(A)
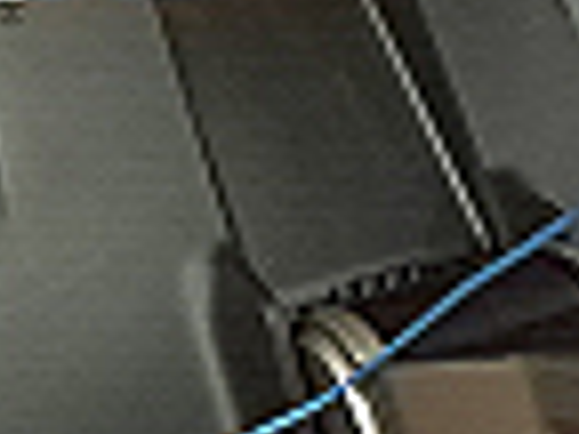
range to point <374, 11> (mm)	558
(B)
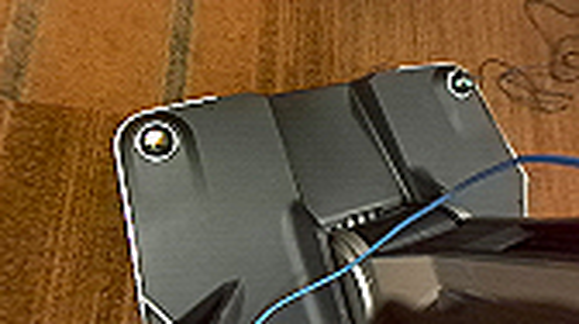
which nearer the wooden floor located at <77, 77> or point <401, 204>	point <401, 204>
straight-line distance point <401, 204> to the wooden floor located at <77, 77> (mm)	683
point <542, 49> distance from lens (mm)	1037
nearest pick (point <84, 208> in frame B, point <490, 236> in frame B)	point <490, 236> in frame B
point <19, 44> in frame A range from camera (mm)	417
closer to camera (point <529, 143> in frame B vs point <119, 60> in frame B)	point <119, 60> in frame B
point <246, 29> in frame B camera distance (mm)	774
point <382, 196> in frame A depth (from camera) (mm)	517
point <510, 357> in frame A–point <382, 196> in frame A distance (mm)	238
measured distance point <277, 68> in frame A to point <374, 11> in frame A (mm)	96
